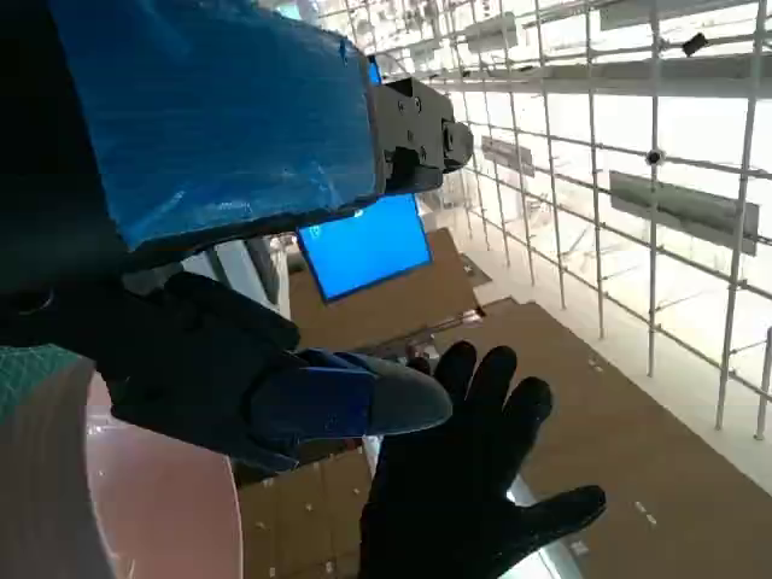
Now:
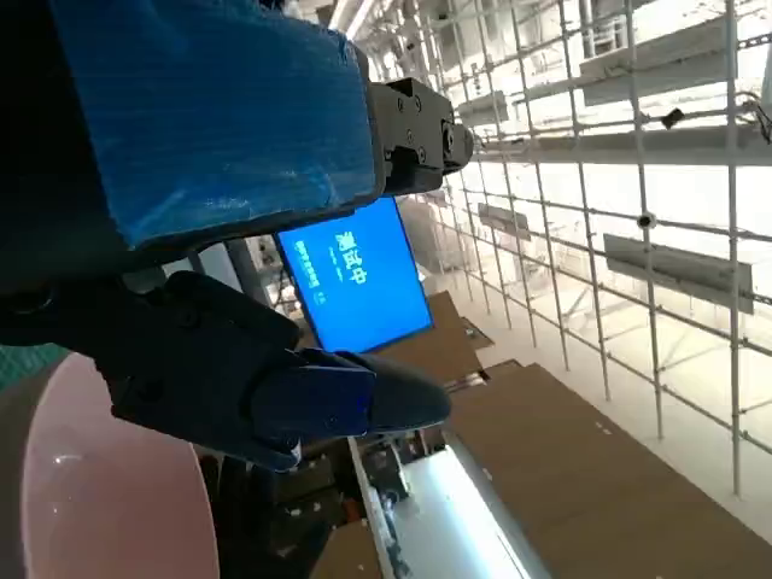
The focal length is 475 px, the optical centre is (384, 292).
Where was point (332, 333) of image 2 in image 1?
[329, 269]
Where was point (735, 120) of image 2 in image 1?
[761, 47]
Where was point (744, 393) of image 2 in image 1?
[737, 334]
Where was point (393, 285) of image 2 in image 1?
[392, 220]
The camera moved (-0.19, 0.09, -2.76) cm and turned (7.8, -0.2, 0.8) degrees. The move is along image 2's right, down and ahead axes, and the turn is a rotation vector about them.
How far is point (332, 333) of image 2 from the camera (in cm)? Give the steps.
Match in image 1: (329, 269)
Lens distortion: small
Corrected for the turn = (329, 269) rotated by (-7.8, 0.2, -0.8) degrees = (331, 335)
Disparity in y = 335 - 333 = 2 px, too small to triangulate
Estimated depth: about 143.5 cm
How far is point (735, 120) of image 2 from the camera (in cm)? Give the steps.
Match in image 1: (761, 47)
Lens distortion: small
Corrected for the turn = (761, 47) rotated by (-7.8, 0.2, -0.8) degrees = (739, 119)
Disparity in x = 739 - 735 = 4 px, too small to triangulate
Estimated depth: about 239.2 cm
